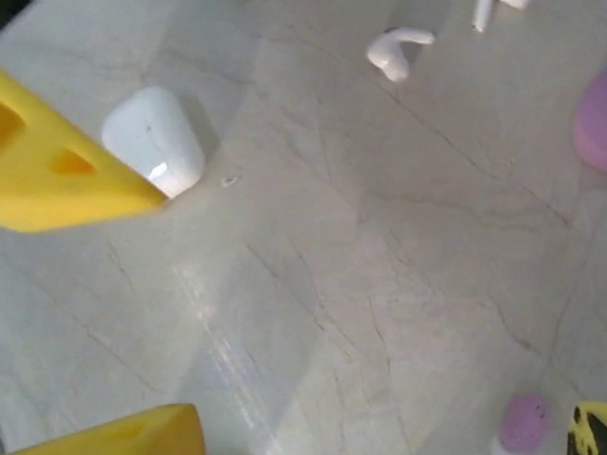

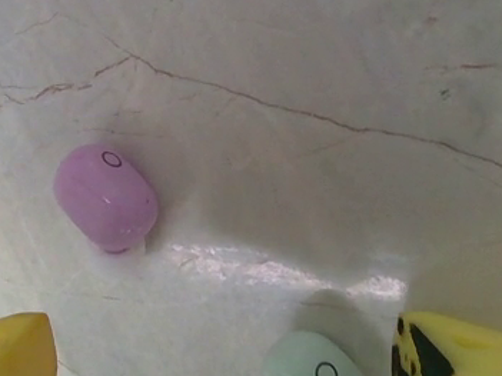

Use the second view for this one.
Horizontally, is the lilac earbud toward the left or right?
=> Left.
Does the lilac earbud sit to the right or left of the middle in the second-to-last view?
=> Right.
